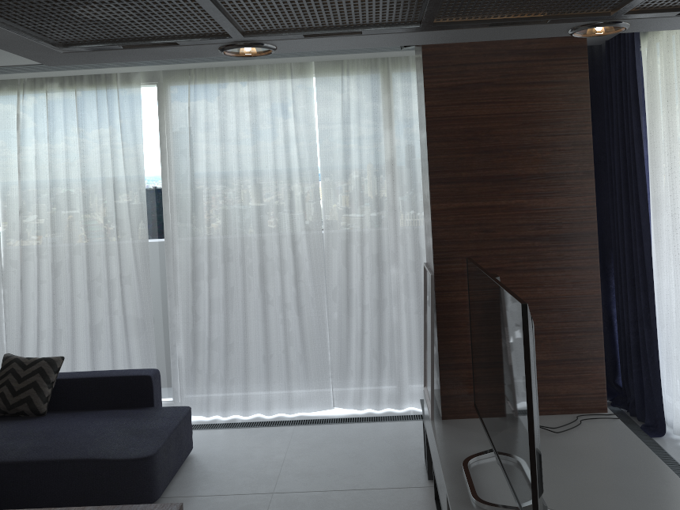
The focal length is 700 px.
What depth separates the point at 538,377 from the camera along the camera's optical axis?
342 centimetres

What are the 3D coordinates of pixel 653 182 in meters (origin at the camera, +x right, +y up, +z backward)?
(1.93, 0.45, -4.24)

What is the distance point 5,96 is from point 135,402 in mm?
2464

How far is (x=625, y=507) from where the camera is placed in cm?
250

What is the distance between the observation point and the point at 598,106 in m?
4.90

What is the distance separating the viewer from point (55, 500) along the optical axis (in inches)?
152

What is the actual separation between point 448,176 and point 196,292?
247 cm

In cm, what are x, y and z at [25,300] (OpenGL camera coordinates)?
(-232, -33, -527)

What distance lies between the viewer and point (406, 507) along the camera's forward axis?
12.2 feet

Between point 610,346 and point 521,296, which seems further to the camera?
point 610,346

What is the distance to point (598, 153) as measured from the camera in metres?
4.94

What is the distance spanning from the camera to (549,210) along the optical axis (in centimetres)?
333

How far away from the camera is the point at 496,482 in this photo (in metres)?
2.75

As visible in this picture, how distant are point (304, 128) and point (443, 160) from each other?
192 cm

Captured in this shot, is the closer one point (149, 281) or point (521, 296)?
point (521, 296)

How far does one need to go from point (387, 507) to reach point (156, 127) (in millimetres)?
3148

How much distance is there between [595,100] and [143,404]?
3731mm

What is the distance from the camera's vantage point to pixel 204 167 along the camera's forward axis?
16.8 ft

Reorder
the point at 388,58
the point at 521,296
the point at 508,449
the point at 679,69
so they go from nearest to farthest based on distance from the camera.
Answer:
the point at 508,449 → the point at 521,296 → the point at 679,69 → the point at 388,58

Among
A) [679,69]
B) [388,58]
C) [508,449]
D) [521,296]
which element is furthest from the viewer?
[388,58]

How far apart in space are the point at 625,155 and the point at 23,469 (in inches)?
158

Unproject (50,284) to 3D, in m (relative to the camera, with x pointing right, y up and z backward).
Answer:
(-2.16, -0.21, -5.32)

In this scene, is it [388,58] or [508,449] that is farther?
[388,58]
